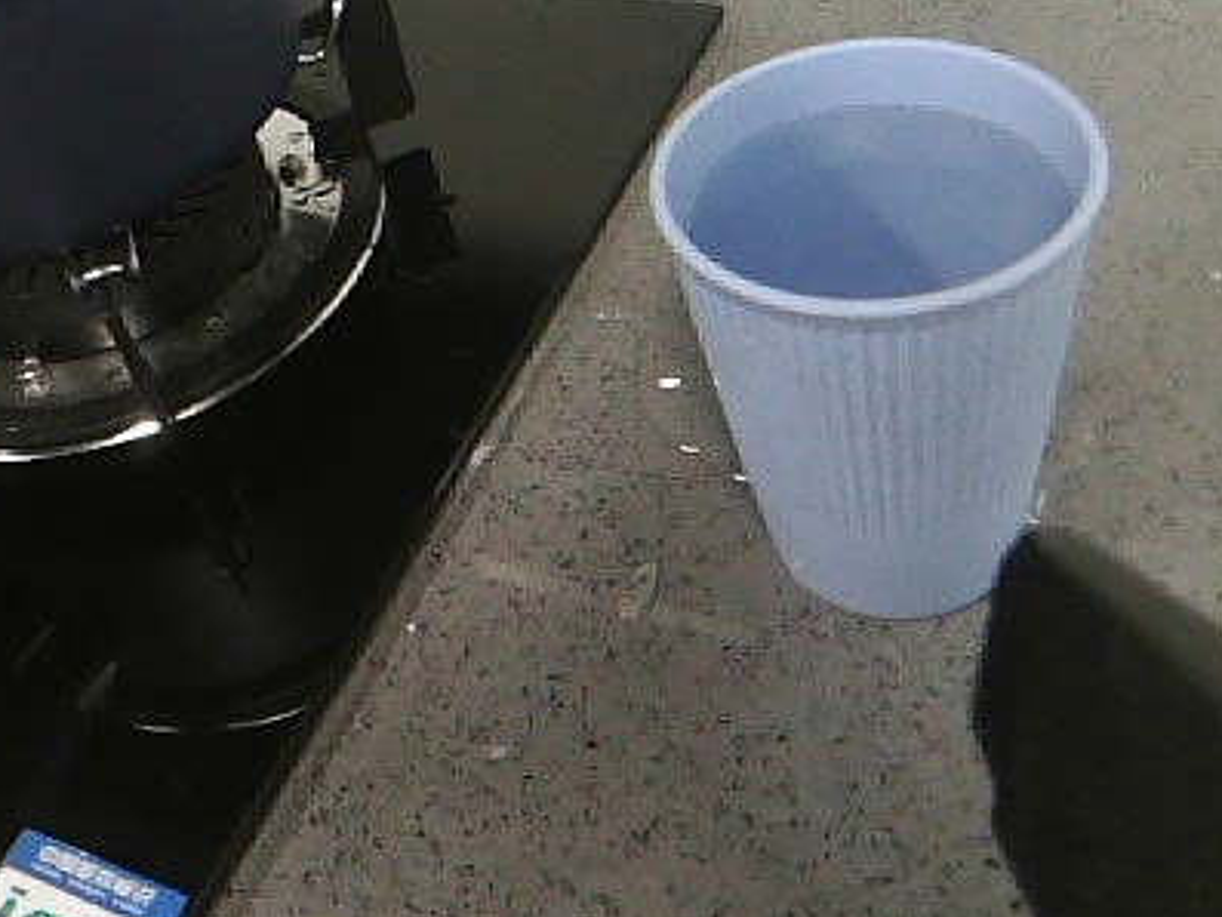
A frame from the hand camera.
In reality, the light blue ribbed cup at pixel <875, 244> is 7.4 cm wide.
